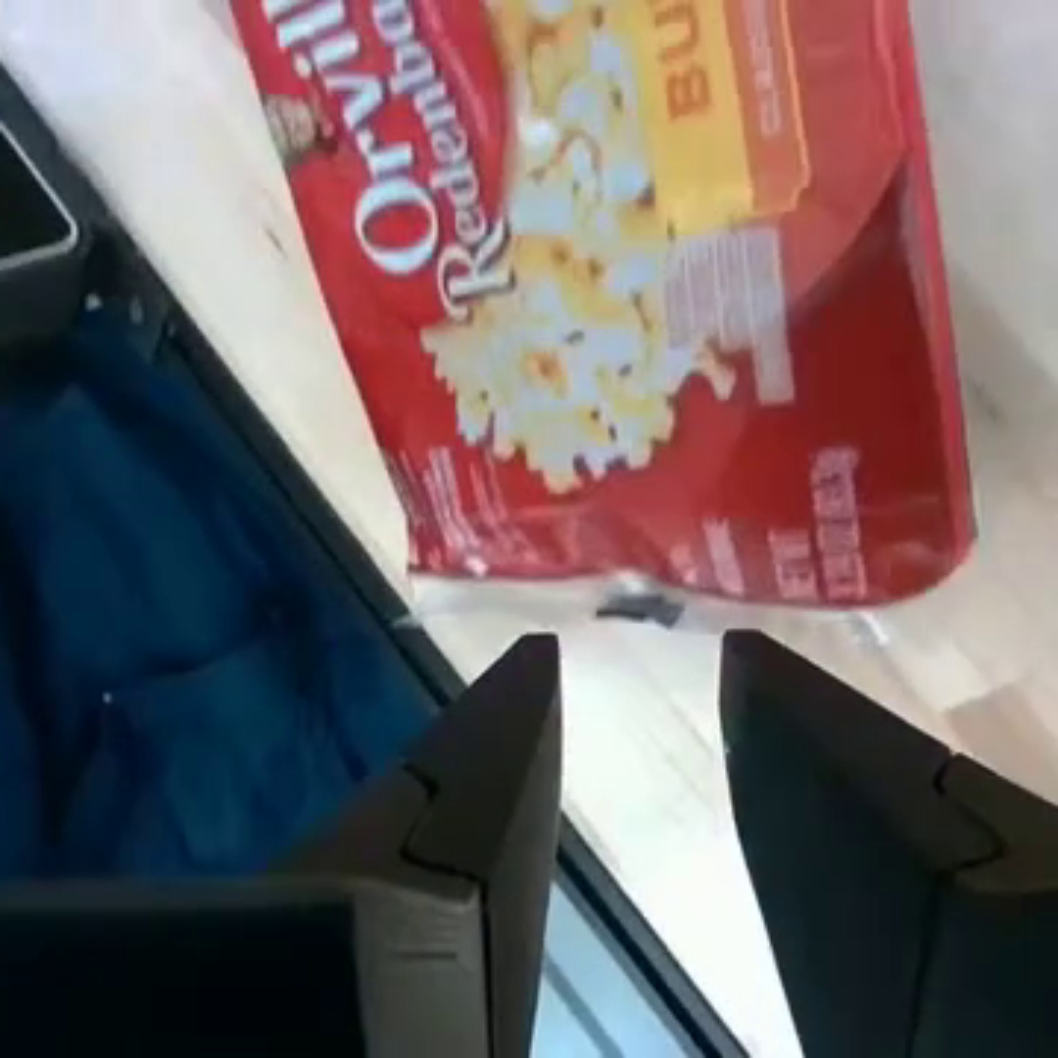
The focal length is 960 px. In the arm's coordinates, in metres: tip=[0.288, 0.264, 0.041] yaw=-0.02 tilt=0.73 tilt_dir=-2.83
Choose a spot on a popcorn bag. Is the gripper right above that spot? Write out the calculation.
Popcorn bag: pixel (615, 177)
Spot straight below the gripper: (757, 602)
Error right in the picture ≈ -0.029 m
Error up in the picture ≈ 0.047 m
Picture right, in the arm's axes = (cos(yaw), sin(yaw)) = (cos(-0.02), sin(-0.02)) = (1.000, -0.020)
Picture up, in the arm's axes = (-sin(yaw), cos(yaw)) = (0.020, 1.000)
Move = error right × picture right + error up × picture up = -0.029 × (1.000, -0.020) + 0.047 × (0.020, 1.000) = (-0.028, 0.048) m
Target = tip + move = (0.288, 0.264) + (-0.028, 0.048) = (0.260, 0.312) m
Length of the move = √((-0.028)² + 0.048²) = 0.056 m
Lined up (within 0.02 m)? 0.056 ≥ 0.02, so no
